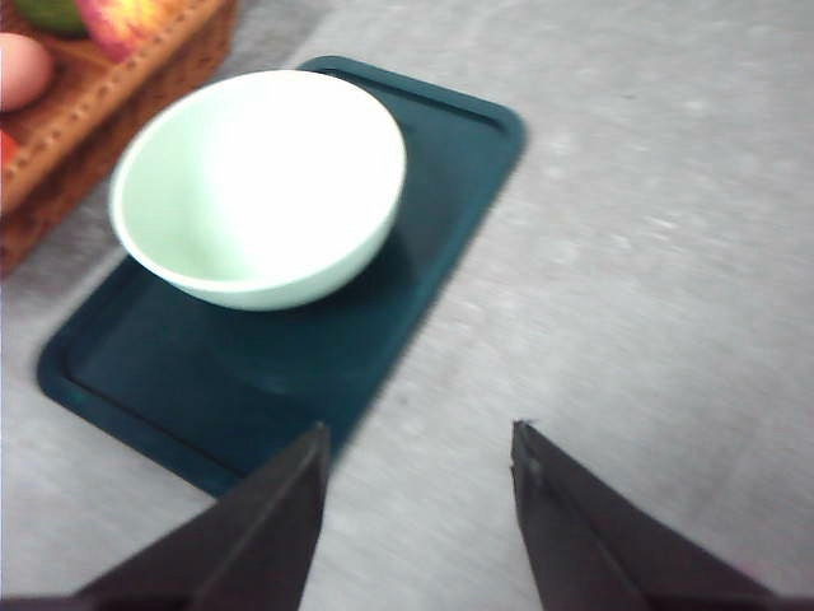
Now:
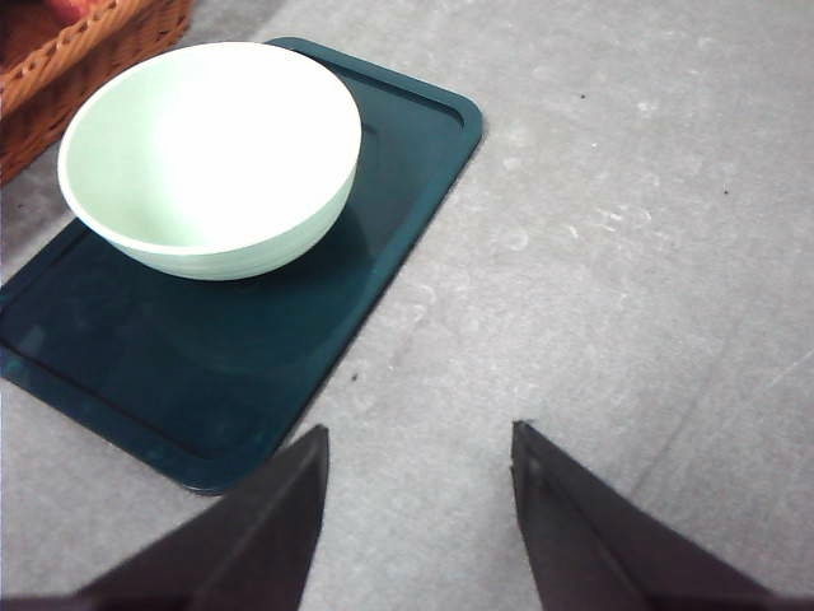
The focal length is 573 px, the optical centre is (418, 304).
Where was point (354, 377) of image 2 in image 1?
[404, 401]
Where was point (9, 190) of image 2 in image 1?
[67, 224]
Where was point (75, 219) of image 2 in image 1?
[129, 256]
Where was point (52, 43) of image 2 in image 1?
[103, 82]
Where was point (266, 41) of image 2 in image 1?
[305, 61]
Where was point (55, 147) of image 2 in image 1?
[108, 179]
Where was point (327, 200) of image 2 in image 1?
[374, 228]
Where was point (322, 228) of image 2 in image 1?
[371, 253]
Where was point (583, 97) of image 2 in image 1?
[630, 98]
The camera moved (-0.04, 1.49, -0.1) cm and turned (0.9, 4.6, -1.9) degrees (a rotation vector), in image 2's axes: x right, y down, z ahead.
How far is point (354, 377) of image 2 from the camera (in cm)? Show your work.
In image 1: (404, 401)
Lens distortion: small
With the camera's turn undone = (404, 401) rotated by (-0.9, -4.6, 1.9) degrees = (354, 410)
Shift in y = 410 − 377 = 33 px
Pixels from centre = 410 − 304 = 106 px
Depth = (focal length × move down − pixels from centre × move ahead) ÷ shift = (573 × 1.49 − 106 × (-0.1)) ÷ 33 = (853.77 − (-10.6)) ÷ 33 = 864.37 ÷ 33 = 26.2 cm
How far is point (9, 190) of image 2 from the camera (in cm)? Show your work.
In image 1: (67, 224)
Lens distortion: small
With the camera's turn undone = (67, 224) rotated by (-0.9, -4.6, 1.9) degrees = (4, 216)
Shift in y = 216 − 190 = 26 px
Pixels from centre = 216 − 304 = -88 px
Depth = (focal length × move down − pixels from centre × move ahead) ÷ shift = (573 × 1.49 − (-88) × (-0.1)) ÷ 26 = (853.77 − 8.8) ÷ 26 = 844.97 ÷ 26 = 32.5 cm
